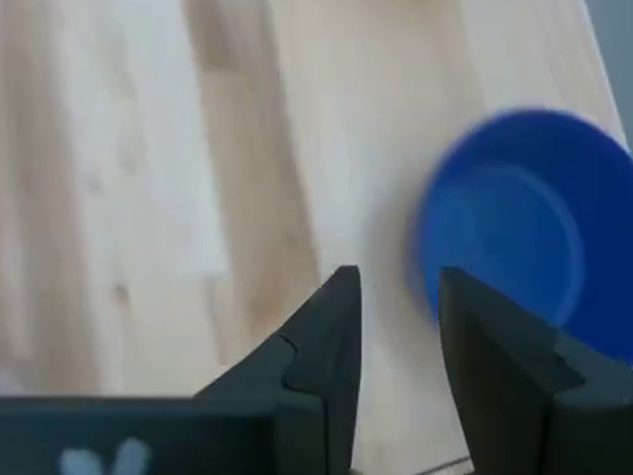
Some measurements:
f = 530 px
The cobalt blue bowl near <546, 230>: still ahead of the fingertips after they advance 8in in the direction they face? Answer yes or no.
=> No.
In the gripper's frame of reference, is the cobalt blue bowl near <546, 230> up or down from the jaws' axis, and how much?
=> You'd move 2.4in down.
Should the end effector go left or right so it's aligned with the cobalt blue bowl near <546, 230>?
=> Right, no doubt.
